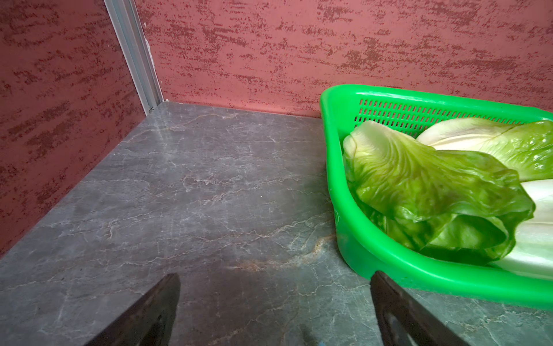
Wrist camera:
- Please find the distance between the green basket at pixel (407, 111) and the gripper's fingertips. Report lengths in mm. No need to be exact.
- 315mm
